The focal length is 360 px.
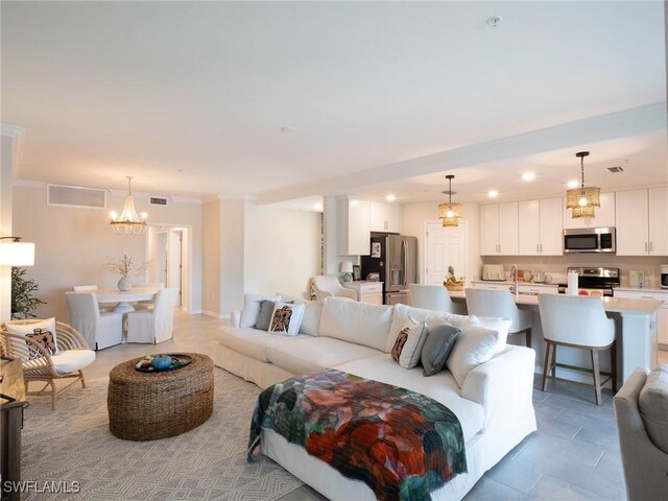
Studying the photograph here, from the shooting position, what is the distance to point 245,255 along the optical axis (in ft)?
25.5

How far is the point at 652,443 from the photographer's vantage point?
5.19 feet

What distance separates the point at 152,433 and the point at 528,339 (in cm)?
382

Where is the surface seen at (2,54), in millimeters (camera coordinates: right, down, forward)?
(-2116, -1250, 2322)

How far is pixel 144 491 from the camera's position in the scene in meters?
2.14

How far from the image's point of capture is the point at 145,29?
2053mm

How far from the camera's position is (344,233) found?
21.9ft

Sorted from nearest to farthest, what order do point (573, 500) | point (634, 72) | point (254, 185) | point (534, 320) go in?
1. point (573, 500)
2. point (634, 72)
3. point (534, 320)
4. point (254, 185)

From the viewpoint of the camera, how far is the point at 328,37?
83.4 inches

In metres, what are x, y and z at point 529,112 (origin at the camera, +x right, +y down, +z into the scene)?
(1.71, -1.21, 3.18)

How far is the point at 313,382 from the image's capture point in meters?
2.43

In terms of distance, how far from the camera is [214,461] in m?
2.45

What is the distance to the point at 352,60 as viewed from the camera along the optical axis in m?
2.37

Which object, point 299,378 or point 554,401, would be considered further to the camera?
point 554,401

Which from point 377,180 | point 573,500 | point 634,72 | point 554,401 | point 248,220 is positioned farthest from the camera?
point 248,220

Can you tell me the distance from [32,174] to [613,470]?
781 centimetres

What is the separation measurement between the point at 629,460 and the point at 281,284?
7349mm

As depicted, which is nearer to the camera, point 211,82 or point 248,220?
point 211,82

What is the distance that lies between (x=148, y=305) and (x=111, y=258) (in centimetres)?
145

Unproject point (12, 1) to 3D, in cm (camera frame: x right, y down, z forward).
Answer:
(-162, -125, 183)

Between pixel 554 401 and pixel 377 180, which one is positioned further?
pixel 377 180

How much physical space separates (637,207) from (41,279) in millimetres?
9974

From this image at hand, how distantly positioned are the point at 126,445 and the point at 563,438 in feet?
10.6
